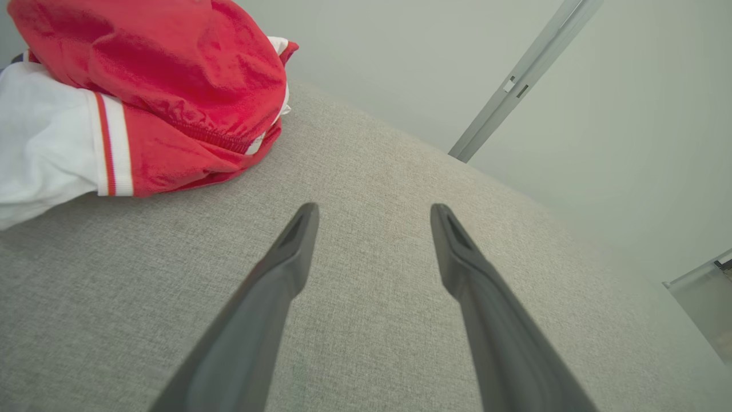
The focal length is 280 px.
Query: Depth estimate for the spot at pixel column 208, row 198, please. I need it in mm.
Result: 197 mm.
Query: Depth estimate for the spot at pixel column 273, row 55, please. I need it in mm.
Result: 211 mm.
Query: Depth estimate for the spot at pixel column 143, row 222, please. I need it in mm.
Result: 168 mm.
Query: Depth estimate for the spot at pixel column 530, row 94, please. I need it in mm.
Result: 687 mm.
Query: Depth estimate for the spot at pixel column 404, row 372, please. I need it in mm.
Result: 180 mm.
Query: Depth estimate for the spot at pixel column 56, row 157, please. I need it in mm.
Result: 129 mm.
